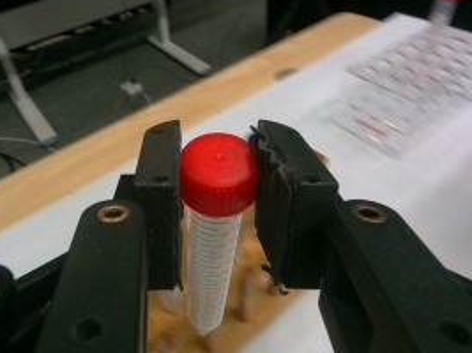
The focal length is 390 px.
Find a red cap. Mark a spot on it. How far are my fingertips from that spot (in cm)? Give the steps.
Where the fingertips would meet: pixel (214, 167), depth ≈ 11.4 cm
Red cap: pixel (220, 165), depth ≈ 8.8 cm
Forward = object depth - fingertip depth = 8.8 - 11.4 = -2.6 cm
Right of the fingertips ≈ -0.1 cm
Down from the fingertips ≈ -0.2 cm
Distance = √(forward² + right² + down²) = √((-2.6)² + (-0.1)² + (-0.2)²) = 2.6 cm
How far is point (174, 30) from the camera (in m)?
2.13
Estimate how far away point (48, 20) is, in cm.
162.3
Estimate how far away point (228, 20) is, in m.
2.17
